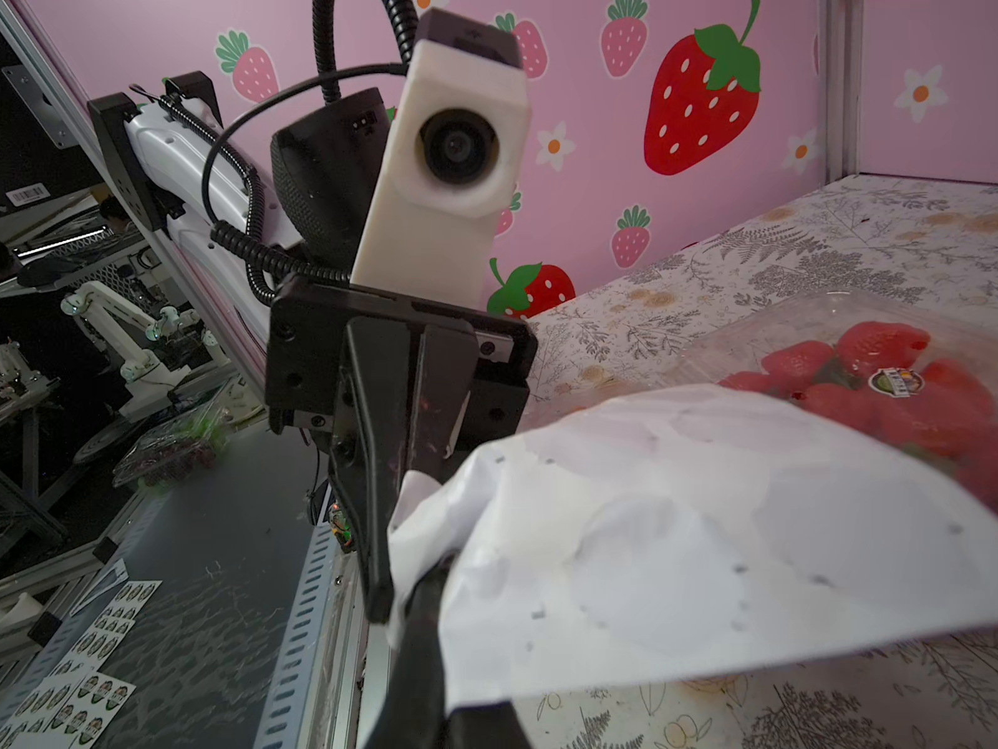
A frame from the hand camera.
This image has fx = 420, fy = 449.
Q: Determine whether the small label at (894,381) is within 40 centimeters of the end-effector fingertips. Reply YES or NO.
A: YES
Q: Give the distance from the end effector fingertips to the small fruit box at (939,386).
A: About 31.3 centimeters from the small fruit box at (939,386).
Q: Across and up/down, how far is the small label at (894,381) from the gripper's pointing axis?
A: To center the small label at (894,381) on the tool axis, the gripper moves 25.1 centimeters right and 2.4 centimeters down.
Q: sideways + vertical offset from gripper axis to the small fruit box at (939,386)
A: The sideways and vertical offset from the gripper's axis to the small fruit box at (939,386) is 27.6 centimeters right and 2.6 centimeters down.
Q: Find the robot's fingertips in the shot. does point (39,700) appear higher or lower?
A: In the shot, point (39,700) appears lower than the robot's fingertips.
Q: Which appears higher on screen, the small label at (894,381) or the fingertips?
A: The small label at (894,381) is higher in the picture.
